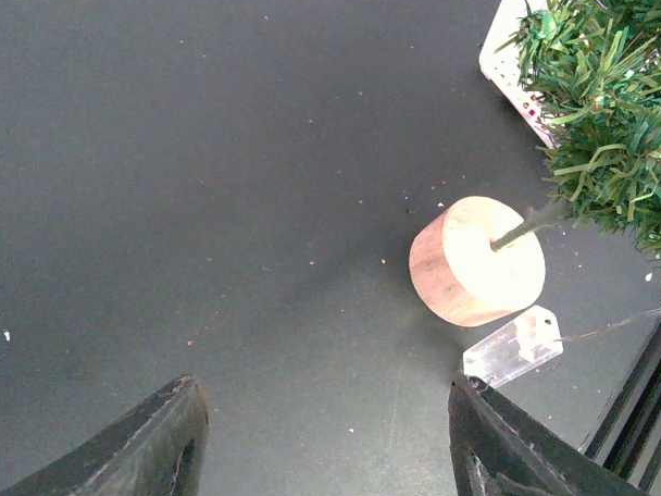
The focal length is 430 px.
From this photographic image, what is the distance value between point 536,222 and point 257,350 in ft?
0.670

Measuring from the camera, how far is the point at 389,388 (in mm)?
305

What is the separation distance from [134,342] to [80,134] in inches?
6.12

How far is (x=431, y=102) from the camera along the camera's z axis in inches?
17.39

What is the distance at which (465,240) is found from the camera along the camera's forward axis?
315 millimetres

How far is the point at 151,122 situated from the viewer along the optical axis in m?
0.324

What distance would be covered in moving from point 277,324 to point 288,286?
2.9 centimetres

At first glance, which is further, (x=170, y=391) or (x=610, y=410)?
(x=610, y=410)

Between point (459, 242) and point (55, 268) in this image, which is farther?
point (459, 242)

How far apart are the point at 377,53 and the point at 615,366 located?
14.93 inches

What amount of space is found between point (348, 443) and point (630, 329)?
1.024 ft

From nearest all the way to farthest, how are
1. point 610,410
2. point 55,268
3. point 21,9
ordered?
1. point 55,268
2. point 21,9
3. point 610,410

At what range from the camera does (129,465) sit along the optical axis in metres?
0.061

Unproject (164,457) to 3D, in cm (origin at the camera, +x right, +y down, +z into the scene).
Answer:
(-2.9, 3.6, 7.3)

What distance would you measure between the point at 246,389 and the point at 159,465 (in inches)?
8.25

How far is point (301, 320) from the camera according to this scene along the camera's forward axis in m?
0.302

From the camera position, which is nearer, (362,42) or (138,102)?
(138,102)

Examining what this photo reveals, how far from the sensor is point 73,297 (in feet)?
0.850

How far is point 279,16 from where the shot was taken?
16.43 inches

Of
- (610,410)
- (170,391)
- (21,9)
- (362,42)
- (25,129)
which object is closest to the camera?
(170,391)

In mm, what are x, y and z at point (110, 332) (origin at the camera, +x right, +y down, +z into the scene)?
(-135, 51, 258)

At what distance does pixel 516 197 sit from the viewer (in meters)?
0.429

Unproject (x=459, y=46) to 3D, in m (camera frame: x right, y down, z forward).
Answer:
(0.150, -0.236, 0.498)
